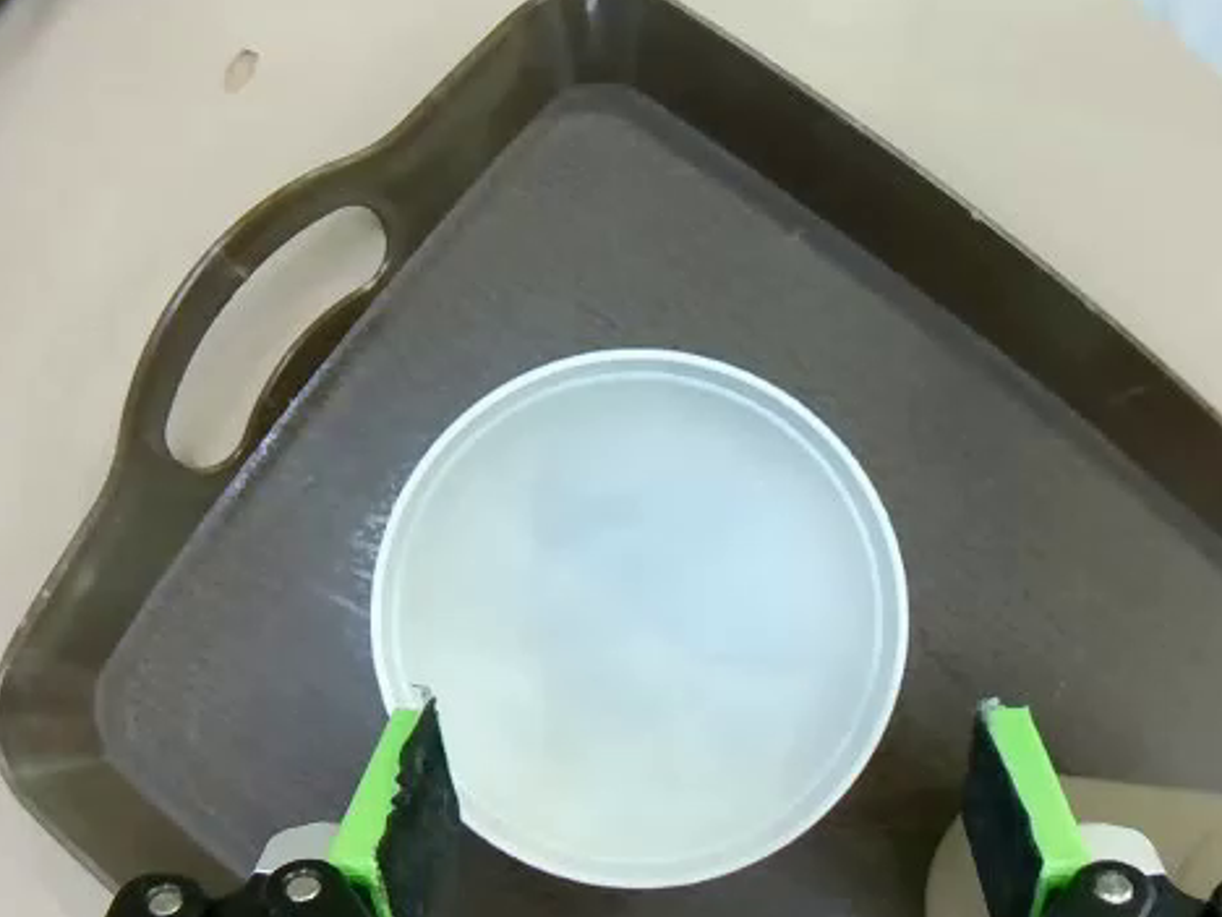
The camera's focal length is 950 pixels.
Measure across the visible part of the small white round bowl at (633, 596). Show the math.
Real size ≈ 11.3 cm
Opposite edges: (486, 398), (802, 834)
Size in the image = √((802 - 486)² + (834 - 398)²) = 538 px
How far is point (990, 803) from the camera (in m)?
0.12
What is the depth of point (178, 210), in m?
0.25
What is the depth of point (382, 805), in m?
0.11
